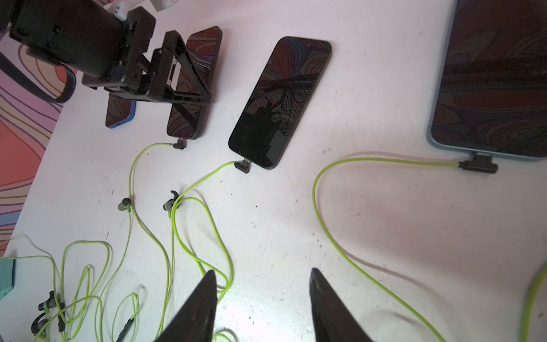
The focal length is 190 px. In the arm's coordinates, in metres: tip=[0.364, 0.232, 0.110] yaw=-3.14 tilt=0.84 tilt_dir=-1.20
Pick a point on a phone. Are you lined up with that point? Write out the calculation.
Phone: pixel (266, 124)
Spot straight below the gripper: (303, 259)
Error right in the image ≈ -0.034 m
Error up in the image ≈ 0.136 m
Image right, in the arm's axes = (cos(yaw), sin(yaw)) = (cos(-3.14), sin(-3.14)) = (-1.000, -0.002)
Image up, in the arm's axes = (-sin(yaw), cos(yaw)) = (0.002, -1.000)
Move = error right × image right + error up × image up = -0.034 × (-1.000, -0.002) + 0.136 × (0.002, -1.000) = (0.034, -0.136) m
Target = tip + move = (0.364, 0.232) + (0.034, -0.136) = (0.398, 0.096) m
Distance to move = √(0.034² + (-0.136)²) = 0.140 m
Lined up (within 0.02 m)? 0.140 ≥ 0.02, so no
